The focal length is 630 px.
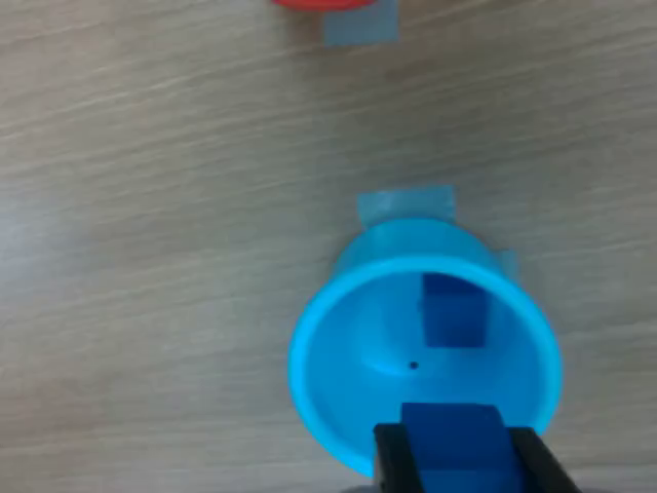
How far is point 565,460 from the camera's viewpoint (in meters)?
0.326

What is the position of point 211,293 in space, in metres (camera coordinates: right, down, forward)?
(-0.058, 0.023, 0.315)

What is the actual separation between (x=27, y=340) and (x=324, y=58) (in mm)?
217

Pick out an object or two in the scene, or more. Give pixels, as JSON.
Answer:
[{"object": "dark blue cube", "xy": [452, 449]}]

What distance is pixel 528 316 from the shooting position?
0.725ft

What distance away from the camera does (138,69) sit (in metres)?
0.281

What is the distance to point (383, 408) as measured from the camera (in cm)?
29.6

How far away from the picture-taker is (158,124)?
0.946 ft

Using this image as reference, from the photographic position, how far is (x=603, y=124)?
0.266 meters

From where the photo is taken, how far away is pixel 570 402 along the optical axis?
1.029 feet

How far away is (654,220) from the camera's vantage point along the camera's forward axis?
0.278 metres

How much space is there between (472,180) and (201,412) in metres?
0.188

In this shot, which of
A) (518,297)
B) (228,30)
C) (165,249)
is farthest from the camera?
(165,249)

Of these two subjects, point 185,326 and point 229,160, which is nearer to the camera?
point 229,160

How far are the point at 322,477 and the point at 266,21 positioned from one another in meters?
0.237

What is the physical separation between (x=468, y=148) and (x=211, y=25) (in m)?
0.123

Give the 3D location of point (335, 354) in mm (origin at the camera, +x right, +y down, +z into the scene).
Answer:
(3, 49, 289)

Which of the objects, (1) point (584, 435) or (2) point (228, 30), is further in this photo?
(1) point (584, 435)
